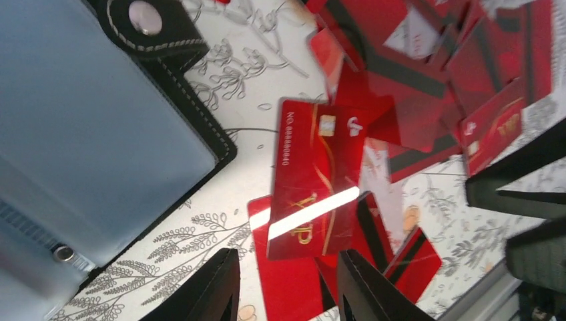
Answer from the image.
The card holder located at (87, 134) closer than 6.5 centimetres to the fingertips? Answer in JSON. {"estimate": false}
